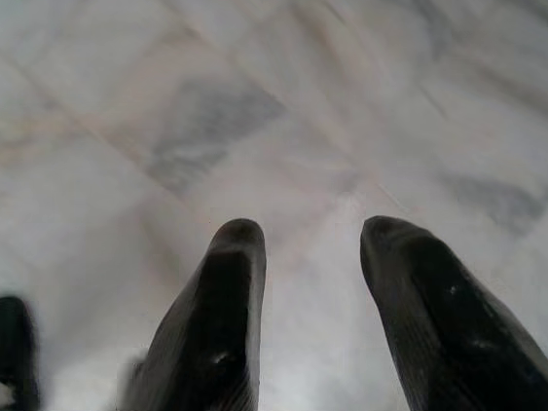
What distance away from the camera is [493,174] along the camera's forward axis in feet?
2.505

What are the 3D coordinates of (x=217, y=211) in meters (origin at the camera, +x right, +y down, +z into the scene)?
(-0.094, 0.010, 0.659)

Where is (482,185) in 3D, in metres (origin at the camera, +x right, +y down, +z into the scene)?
(0.401, -0.039, 0.754)

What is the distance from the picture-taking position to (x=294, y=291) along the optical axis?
64.2 centimetres

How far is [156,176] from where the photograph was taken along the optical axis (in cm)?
66.3

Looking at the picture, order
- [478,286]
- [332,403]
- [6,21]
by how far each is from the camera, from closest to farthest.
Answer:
[478,286] < [332,403] < [6,21]

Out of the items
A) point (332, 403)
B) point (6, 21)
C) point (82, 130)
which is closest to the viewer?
point (332, 403)

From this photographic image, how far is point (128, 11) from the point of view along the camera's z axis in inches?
30.66

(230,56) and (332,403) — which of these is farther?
(230,56)

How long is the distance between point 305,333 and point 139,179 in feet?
1.217

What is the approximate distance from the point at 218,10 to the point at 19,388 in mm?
708

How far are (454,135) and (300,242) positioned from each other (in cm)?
38.1

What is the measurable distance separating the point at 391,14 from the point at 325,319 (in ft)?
2.017

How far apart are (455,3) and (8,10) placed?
89.7 cm

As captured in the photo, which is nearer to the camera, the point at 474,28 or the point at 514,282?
the point at 514,282

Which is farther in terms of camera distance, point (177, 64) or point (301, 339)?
point (177, 64)

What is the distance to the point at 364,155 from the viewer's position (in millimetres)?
716

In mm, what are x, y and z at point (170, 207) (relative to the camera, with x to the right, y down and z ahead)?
(-171, 4, 652)

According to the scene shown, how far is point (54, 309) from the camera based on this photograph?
0.599 meters

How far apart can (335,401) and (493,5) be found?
829mm

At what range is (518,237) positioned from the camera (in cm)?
73.5

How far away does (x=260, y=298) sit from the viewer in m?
0.077

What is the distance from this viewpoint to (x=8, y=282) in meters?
0.603
